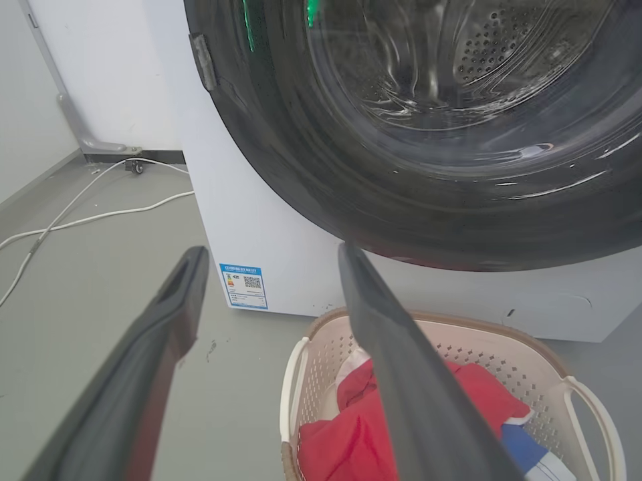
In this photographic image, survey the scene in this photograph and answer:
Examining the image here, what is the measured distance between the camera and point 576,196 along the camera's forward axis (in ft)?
1.069

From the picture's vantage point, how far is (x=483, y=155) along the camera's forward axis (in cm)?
36.6

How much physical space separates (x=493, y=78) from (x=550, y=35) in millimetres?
58

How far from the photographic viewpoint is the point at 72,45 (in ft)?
2.710

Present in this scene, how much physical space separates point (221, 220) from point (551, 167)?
38.0cm

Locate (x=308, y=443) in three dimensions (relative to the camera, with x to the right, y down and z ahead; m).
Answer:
(-0.014, 0.215, 0.347)

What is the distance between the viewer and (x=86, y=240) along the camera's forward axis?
78.2 centimetres

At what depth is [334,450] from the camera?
1.127 ft

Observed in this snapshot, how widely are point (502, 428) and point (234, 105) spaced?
431 mm

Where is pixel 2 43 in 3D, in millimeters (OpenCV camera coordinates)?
(-819, -509, 713)

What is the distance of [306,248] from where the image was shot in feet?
1.508

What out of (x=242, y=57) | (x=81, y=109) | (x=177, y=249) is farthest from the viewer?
(x=81, y=109)

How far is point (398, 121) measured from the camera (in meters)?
0.370

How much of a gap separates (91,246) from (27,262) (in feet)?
0.506

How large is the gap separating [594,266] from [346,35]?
41.1cm

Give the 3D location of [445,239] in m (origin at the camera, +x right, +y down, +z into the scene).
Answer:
(0.134, -0.001, 0.371)

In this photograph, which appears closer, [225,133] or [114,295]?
[225,133]

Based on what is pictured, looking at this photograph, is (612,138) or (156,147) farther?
(156,147)

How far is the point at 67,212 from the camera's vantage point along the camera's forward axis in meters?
0.874

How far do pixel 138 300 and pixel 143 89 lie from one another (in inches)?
25.68

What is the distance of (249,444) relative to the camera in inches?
17.62

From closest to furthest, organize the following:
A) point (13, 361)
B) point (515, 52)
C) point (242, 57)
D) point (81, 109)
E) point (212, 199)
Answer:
point (242, 57) < point (515, 52) < point (212, 199) < point (13, 361) < point (81, 109)

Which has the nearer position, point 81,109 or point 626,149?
point 626,149
